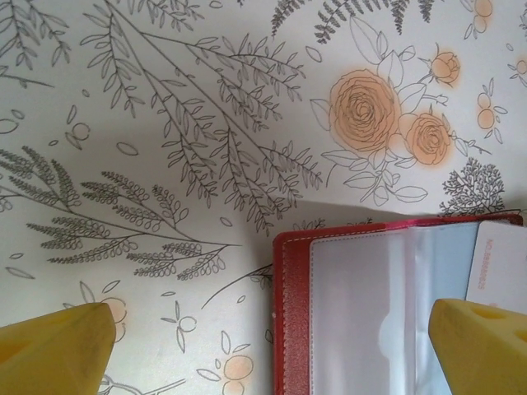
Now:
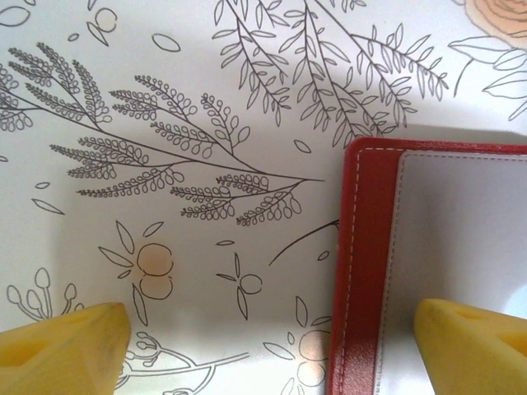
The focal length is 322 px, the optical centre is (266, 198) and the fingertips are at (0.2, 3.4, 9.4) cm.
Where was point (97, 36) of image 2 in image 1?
[73, 143]
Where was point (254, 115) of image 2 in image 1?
[191, 200]
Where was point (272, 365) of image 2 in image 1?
[203, 387]
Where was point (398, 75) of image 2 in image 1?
[290, 173]
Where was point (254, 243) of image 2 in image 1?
[190, 292]
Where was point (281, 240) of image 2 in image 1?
[210, 289]
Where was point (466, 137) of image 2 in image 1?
[335, 212]
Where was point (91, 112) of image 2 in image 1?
[64, 198]
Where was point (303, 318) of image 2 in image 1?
[227, 347]
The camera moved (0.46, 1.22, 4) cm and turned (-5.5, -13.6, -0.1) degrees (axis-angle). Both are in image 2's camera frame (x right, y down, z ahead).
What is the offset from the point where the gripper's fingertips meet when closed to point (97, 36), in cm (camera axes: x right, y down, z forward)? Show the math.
Same point in image 1: (73, 143)
Lens distortion: small
Corrected for the turn = (73, 143) rotated by (5.5, 13.6, 0.1) degrees = (163, 118)
Shift in y = 118 − 36 = 82 px
Pixels from centre = 118 − 198 = -80 px
Depth = (focal length × move down − pixels from centre × move ahead) / shift = (322 × 1.22 − (-80) × 4) / 82 = (392.84 − (-320)) / 82 = 712.84 / 82 = 8.7 cm
Right of the camera = (x − centre x) × depth / focal length = (97 − 266) × 8.7 / 322 = -4.6 cm
Down from the camera = (y − centre y) × depth / focal length = (36 − 198) × 8.7 / 322 = -4.4 cm
From the fingertips = (right, down, depth) − fingertips = (-4.6, -4.4, 8.7) − (0.2, 3.4, 9.4) = (-4.8, -7.8, -0.7) cm
Between the fingers? no
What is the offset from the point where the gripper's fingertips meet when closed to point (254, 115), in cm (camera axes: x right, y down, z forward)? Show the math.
Same point in image 1: (191, 200)
Lens distortion: small
Corrected for the turn = (191, 200) rotated by (5.5, 13.6, 0.1) degrees = (269, 169)
Shift in y = 169 − 115 = 54 px
Pixels from centre = 169 − 198 = -29 px
Depth = (focal length × move down − pixels from centre × move ahead) / shift = (322 × 1.22 − (-29) × 4) / 54 = (392.84 − (-116)) / 54 = 508.84 / 54 = 9.4 cm
Right of the camera = (x − centre x) × depth / focal length = (254 − 266) × 9.4 / 322 = -0.4 cm
Down from the camera = (y − centre y) × depth / focal length = (115 − 198) × 9.4 / 322 = -2.4 cm
From the fingertips = (right, down, depth) − fingertips = (-0.4, -2.4, 9.4) − (0.2, 3.4, 9.4) = (-0.6, -5.8, 0.0) cm
Between the fingers? no
